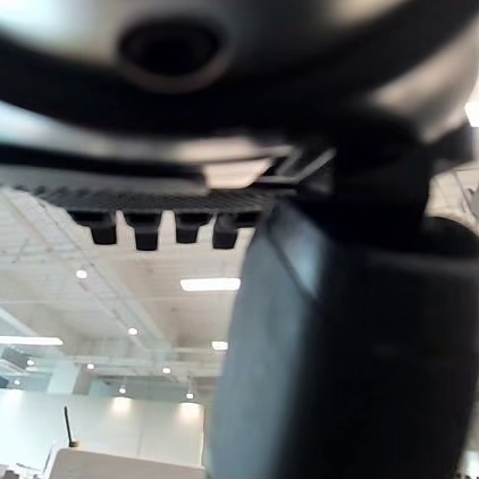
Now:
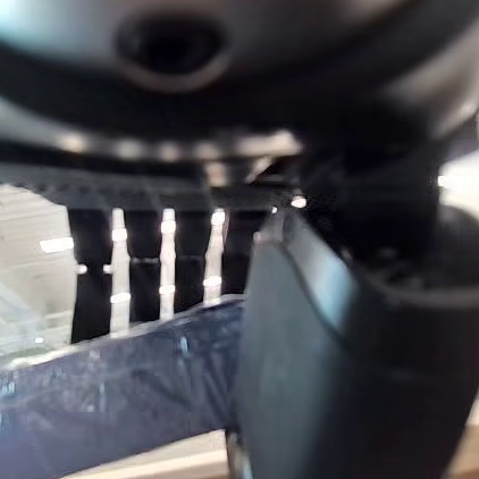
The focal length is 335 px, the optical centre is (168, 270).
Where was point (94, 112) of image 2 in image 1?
on the gripper
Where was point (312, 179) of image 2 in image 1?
on the gripper
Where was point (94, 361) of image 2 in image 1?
out of view
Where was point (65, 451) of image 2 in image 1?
out of view
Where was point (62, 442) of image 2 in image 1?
out of view
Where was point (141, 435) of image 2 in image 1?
out of view
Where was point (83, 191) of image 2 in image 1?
on the gripper
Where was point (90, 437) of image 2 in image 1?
out of view
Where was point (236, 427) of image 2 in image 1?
on the gripper
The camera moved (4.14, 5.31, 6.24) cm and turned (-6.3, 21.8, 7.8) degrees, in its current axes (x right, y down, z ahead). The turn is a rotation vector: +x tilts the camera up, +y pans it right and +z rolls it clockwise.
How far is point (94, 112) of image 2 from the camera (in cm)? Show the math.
Same point in image 1: it moves with the camera, so can't triangulate
Depth by eye ~ 4.9 cm
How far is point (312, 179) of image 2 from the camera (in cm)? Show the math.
Same point in image 1: it moves with the camera, so can't triangulate
Depth by eye ~ 5.4 cm
